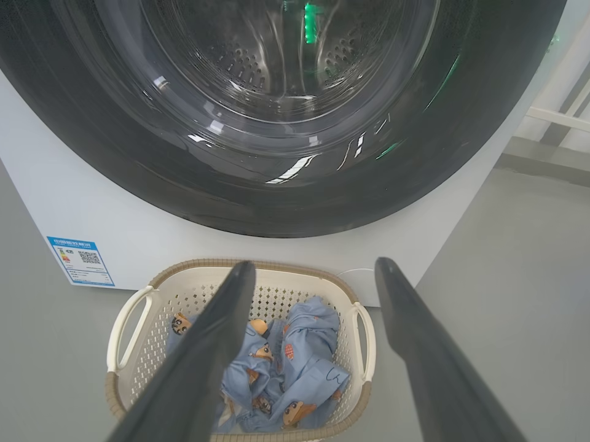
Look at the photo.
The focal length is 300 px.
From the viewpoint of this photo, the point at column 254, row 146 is 35.3 cm away.
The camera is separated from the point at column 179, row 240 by 44.1 cm.
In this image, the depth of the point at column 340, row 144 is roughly 33.7 cm.
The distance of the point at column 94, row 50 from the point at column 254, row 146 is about 16.8 cm.
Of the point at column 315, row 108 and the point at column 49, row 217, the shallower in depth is the point at column 315, row 108.
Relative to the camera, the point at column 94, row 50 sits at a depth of 27.9 cm.
